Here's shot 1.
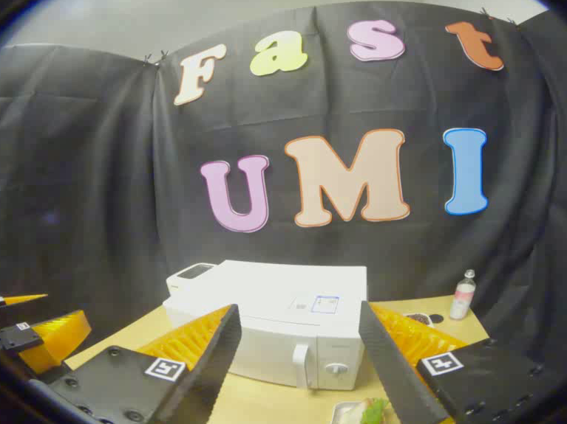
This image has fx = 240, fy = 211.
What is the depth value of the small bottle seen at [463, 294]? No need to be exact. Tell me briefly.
Depth: 485 millimeters.

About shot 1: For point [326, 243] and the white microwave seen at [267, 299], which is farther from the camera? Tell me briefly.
That would be point [326, 243].

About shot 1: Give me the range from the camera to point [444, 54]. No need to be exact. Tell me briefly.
I'd estimate 462 millimeters.

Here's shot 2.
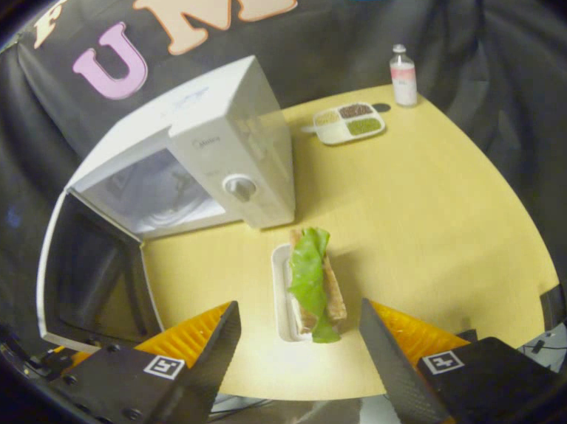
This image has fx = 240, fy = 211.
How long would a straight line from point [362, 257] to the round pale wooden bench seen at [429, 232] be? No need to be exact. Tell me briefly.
roughly 110 millimeters

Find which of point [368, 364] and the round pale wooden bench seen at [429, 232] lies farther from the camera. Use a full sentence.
The round pale wooden bench seen at [429, 232] is further away.

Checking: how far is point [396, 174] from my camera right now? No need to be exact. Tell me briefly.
Its depth is about 374 millimeters.

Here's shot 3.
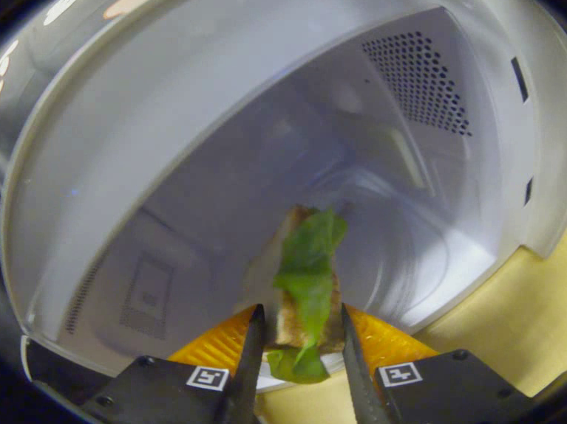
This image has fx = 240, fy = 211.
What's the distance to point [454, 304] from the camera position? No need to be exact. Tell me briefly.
The depth is 139 millimeters.

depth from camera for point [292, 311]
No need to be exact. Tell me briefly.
That's 100 millimeters.

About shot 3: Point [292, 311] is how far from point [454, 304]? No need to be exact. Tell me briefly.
About 144 millimeters apart.

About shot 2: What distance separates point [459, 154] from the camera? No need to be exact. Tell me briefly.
About 338 millimeters from the camera.

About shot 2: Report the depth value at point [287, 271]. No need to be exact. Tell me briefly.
334 millimeters.

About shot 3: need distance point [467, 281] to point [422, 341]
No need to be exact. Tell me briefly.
approx 71 millimeters

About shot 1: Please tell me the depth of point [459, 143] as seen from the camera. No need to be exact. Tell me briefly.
Around 530 millimeters.

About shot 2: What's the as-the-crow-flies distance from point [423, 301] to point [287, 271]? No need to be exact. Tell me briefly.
Roughly 197 millimeters in a straight line.

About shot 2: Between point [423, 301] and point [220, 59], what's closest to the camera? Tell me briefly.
That would be point [423, 301].

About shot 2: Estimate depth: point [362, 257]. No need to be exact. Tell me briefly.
Maybe 316 millimeters.

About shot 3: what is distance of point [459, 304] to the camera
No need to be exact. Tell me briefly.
Somewhere near 143 millimeters.

